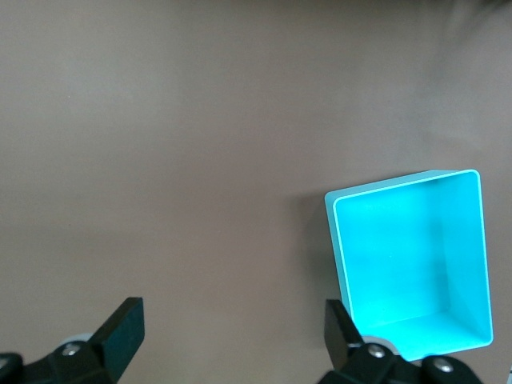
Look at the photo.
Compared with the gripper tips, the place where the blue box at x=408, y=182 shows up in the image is higher.
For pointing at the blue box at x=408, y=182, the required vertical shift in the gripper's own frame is up.
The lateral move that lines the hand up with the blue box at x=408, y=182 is 26.3 centimeters to the right.
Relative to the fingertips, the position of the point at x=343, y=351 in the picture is lower.
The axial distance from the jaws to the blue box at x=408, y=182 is 34.9 centimeters.
